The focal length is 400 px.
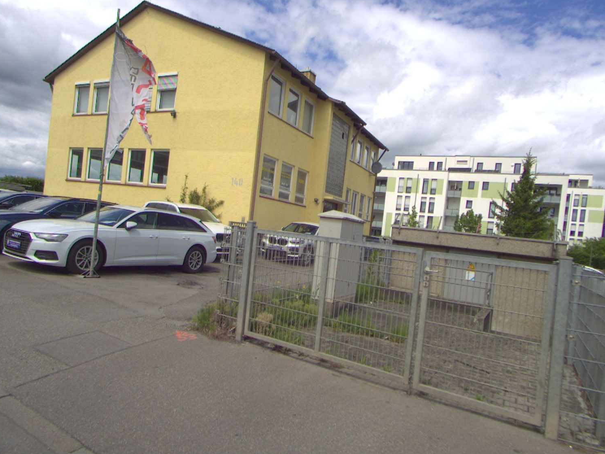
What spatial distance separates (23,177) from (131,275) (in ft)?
129

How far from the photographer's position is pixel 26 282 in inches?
256

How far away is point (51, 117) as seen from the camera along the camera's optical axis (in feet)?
73.3

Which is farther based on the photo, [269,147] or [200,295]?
[269,147]

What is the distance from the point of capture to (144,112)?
7.43 meters

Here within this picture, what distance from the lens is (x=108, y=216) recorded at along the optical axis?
859 cm

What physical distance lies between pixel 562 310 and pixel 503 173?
66005 mm

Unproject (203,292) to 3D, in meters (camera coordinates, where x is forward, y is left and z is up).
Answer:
(7.69, 1.92, -1.22)

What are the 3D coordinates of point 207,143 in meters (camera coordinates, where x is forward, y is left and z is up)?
(17.12, 4.03, 3.40)

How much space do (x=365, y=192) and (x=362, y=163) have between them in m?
2.16

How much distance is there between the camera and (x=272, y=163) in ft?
58.5

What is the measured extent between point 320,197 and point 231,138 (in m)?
5.62

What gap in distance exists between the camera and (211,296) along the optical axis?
7447mm

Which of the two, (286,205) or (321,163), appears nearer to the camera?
(286,205)

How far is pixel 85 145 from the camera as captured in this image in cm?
2088

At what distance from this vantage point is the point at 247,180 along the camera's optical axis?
1615 centimetres

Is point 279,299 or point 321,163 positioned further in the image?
point 321,163

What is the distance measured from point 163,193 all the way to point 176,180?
3.04ft

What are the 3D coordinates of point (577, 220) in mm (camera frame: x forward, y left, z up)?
(80874, -54806, 1176)

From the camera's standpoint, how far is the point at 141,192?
61.9ft

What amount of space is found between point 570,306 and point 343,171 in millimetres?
19747

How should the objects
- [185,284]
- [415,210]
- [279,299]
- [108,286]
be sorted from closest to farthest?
[279,299] → [108,286] → [185,284] → [415,210]

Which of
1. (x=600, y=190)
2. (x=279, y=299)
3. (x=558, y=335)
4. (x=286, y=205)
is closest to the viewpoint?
(x=558, y=335)
